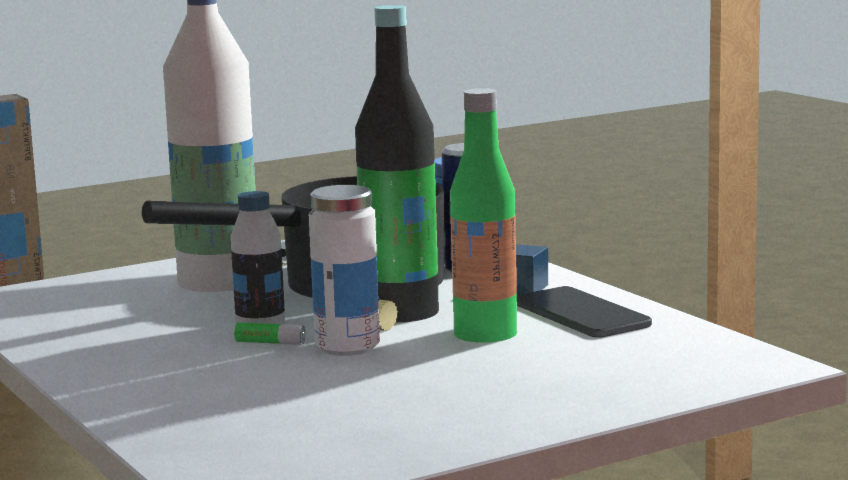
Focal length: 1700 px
Input: Looking at this photo, what's the depth of the jar located at (344, 270)? Tell me briefly.
Output: 1.53 metres from the camera.
Input: Looking at this photo, what's the depth of the battery located at (270, 333)? Tell me briefly.
Output: 1.59 metres from the camera.
Input: Looking at this photo, what's the depth of the bottle located at (207, 140)? Tell me briefly.
Output: 1.74 metres from the camera.
Input: Looking at this photo, what's the depth of the spot at pixel (75, 303)? Tell me briefly.
Output: 1.75 metres from the camera.
Input: Looking at this photo, what's the depth of the spot at pixel (503, 264)? Tell me briefly.
Output: 1.57 metres from the camera.
Input: Looking at this photo, what's the depth of the spot at pixel (672, 281)? Tell me briefly.
Output: 4.84 metres from the camera.
Input: Distance from the battery located at (270, 333) to the jar located at (344, 270)? Tell me briefly.
Output: Estimated: 0.11 metres.
